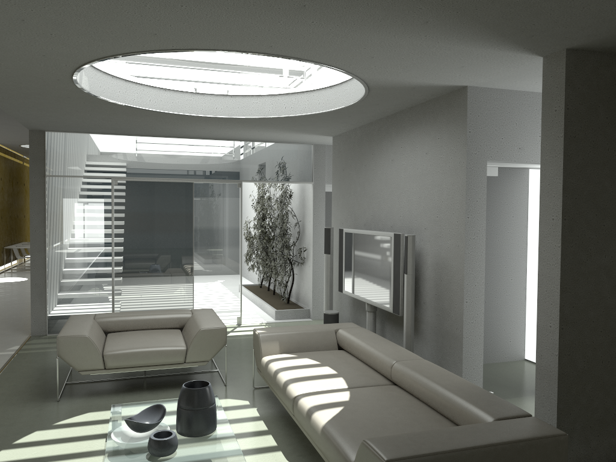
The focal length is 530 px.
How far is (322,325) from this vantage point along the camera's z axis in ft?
16.8

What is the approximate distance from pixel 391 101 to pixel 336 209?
2433 mm

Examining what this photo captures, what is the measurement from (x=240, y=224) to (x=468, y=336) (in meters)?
4.17

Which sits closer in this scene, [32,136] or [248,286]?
[32,136]

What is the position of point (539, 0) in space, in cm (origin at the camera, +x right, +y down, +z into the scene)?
(113, -112, 260)

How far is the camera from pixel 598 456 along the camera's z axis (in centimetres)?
355

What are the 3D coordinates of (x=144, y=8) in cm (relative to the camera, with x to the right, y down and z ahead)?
(-84, -114, 274)

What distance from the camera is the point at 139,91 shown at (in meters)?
5.34

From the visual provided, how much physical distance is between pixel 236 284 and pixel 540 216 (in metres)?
5.05

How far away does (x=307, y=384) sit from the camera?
151 inches

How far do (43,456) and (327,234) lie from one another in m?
4.06

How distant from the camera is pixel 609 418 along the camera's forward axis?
3570mm

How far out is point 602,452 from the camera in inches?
140

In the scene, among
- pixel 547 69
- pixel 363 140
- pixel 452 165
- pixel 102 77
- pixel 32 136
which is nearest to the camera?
pixel 547 69

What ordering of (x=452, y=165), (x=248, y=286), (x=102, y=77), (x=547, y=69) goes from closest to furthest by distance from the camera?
(x=547, y=69) < (x=452, y=165) < (x=102, y=77) < (x=248, y=286)

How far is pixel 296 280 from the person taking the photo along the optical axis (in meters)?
9.00

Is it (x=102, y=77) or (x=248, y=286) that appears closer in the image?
(x=102, y=77)

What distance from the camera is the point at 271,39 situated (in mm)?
3219

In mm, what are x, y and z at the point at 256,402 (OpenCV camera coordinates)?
(-447, 1494, 4640)

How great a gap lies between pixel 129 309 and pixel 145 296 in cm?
28

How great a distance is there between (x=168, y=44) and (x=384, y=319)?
3691 mm

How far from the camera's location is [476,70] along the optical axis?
389cm

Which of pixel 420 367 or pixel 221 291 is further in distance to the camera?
pixel 221 291
